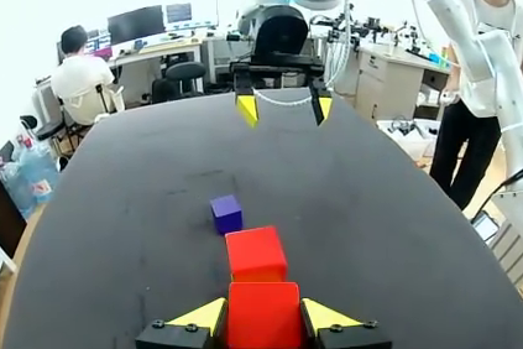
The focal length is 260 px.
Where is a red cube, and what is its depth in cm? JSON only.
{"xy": [255, 250], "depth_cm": 14.5}
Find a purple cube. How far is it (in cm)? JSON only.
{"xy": [228, 215], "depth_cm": 29.4}
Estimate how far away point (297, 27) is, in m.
0.284
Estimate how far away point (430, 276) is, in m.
0.256
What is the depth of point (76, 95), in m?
1.387
